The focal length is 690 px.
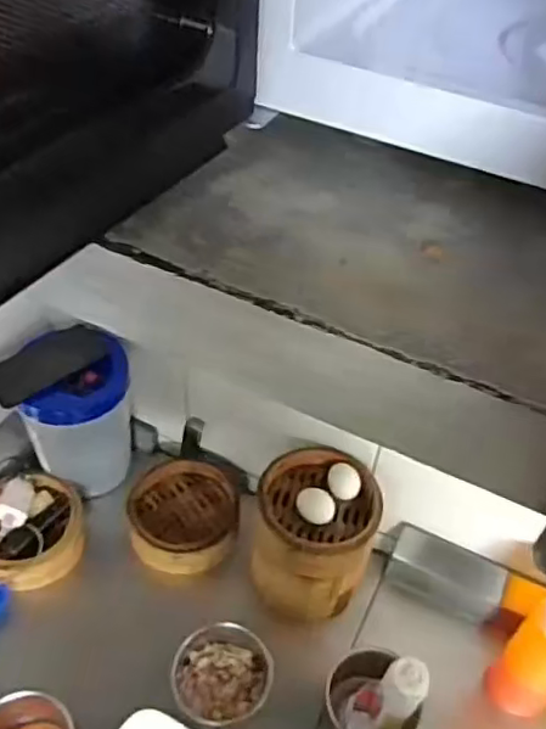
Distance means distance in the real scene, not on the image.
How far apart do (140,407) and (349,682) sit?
53.9cm

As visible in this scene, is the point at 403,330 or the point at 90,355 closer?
the point at 403,330

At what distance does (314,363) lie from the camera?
0.271 meters

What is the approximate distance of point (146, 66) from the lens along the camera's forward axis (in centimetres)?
26.7

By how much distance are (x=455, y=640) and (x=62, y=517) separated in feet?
2.109

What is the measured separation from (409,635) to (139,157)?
1.036 meters

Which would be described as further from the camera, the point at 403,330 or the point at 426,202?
the point at 426,202

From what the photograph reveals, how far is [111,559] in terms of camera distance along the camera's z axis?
1.132 metres

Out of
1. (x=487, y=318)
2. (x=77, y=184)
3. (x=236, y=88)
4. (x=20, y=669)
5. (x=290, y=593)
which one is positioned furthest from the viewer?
(x=20, y=669)

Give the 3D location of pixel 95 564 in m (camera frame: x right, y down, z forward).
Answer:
(-0.290, 0.326, 1.125)

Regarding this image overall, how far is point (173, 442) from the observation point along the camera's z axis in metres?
1.170

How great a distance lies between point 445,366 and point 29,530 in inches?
34.61

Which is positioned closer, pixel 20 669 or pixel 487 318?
pixel 487 318

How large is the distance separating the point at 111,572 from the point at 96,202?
38.39 inches

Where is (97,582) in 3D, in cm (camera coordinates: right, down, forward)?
(-28.5, 35.5, 112.3)

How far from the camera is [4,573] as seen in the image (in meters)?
0.962

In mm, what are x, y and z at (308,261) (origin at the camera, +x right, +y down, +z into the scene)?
(15, -45, 296)

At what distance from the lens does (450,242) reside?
0.314 metres

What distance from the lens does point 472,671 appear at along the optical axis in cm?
105.5

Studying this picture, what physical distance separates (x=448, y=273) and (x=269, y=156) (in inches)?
4.79

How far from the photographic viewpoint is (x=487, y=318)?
0.911ft

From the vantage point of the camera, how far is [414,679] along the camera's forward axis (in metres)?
0.794

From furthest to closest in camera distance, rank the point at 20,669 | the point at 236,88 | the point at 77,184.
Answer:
the point at 20,669, the point at 236,88, the point at 77,184
